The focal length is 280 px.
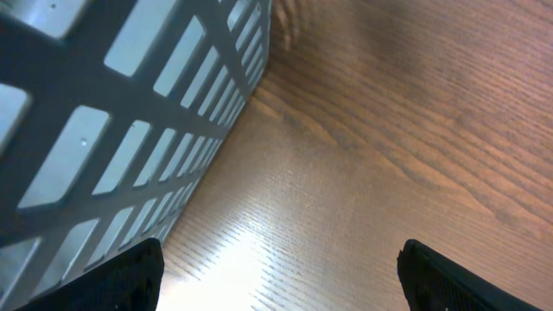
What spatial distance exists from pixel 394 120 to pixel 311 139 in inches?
3.22

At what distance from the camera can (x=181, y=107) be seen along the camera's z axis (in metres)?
0.127

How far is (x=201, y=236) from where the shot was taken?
0.910ft

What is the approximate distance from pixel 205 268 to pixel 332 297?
0.127 m

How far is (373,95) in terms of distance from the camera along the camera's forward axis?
10.71 inches

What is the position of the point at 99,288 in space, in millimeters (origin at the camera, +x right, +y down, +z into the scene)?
(-42, 32, 66)

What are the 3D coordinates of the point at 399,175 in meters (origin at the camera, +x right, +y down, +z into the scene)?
(0.117, 0.019, 0.268)

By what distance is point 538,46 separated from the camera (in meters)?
0.265

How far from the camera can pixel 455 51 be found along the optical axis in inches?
10.59

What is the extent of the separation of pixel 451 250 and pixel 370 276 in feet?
0.263

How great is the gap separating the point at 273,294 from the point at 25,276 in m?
0.224

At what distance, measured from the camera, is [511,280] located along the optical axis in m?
0.258

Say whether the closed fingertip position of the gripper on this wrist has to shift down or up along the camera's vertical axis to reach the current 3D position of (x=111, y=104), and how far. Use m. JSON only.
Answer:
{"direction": "up", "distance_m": 0.048}

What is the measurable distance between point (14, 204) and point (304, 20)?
0.893 ft

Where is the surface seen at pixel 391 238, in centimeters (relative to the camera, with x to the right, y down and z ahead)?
(10.9, 7.9, 26.6)

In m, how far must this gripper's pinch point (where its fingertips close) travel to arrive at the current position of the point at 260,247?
0.187

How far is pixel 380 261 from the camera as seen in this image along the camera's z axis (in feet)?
0.873

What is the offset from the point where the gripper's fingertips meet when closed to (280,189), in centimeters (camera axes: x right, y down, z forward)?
(0.4, -0.1, 17.9)

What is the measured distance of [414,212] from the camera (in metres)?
0.266

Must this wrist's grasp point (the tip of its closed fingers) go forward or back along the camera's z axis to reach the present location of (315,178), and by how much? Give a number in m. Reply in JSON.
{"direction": "forward", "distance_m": 0.177}

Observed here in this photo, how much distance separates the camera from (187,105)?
0.134m

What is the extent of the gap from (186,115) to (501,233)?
0.298 meters
